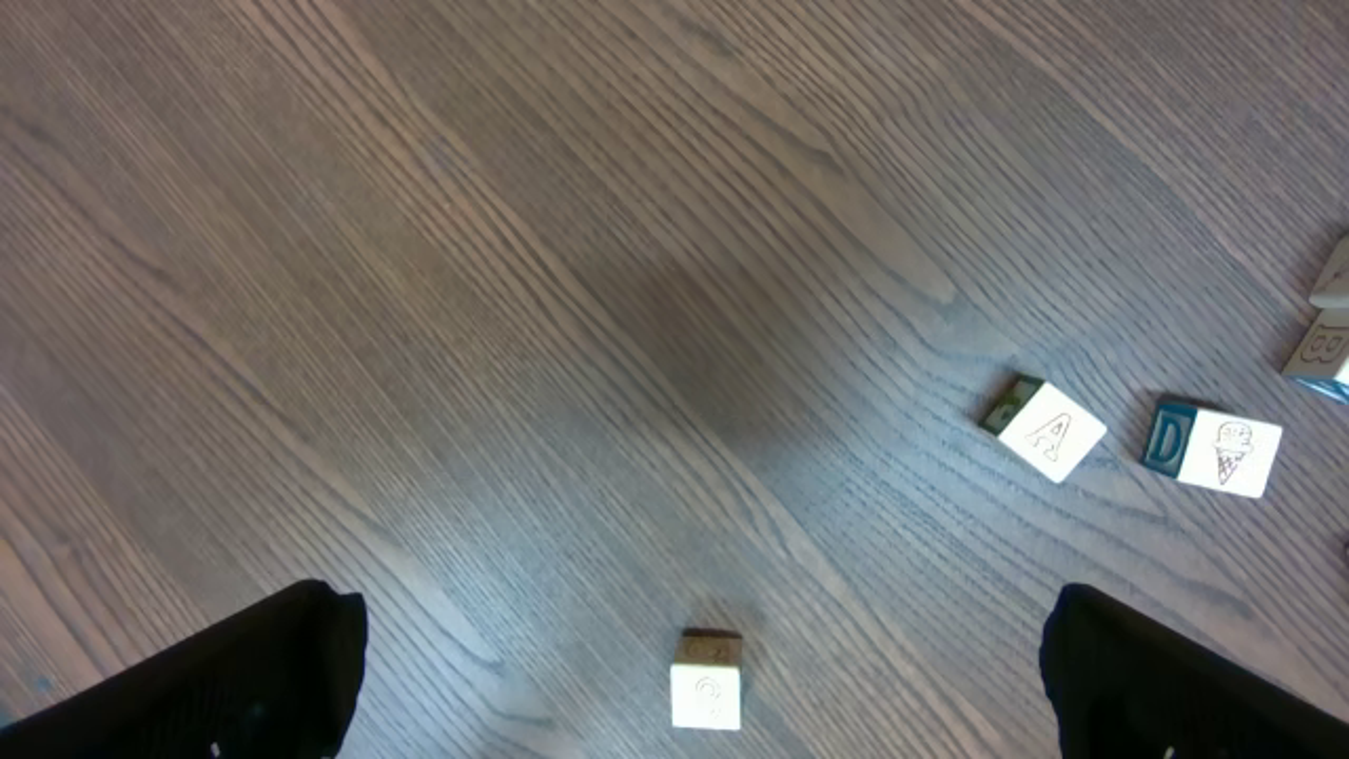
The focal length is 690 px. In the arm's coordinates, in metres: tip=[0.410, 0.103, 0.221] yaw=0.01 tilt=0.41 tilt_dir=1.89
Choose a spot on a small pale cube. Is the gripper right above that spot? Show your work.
Small pale cube: at (707, 679)
Spot straight below the gripper: (737, 423)
Error right in the image: about -0.010 m
Error up in the image: about -0.112 m
Image right, in the arm's axes = (cos(yaw), sin(yaw)) = (cos(0.01), sin(0.01)) = (1.000, 0.010)
Image up, in the arm's axes = (-sin(yaw), cos(yaw)) = (-0.010, 1.000)
Move = error right * image right + error up * image up = -0.010 * (1.000, 0.010) + (-0.112) * (-0.010, 1.000) = (-0.009, -0.112) m
New position = tip + move = (0.410, 0.103) + (-0.009, -0.112) = (0.401, -0.009) m
Distance to move = sqrt((-0.009)^2 + (-0.112)^2) = 0.112 m
Lined up (within 0.02 m)? 0.112 >= 0.02, so no
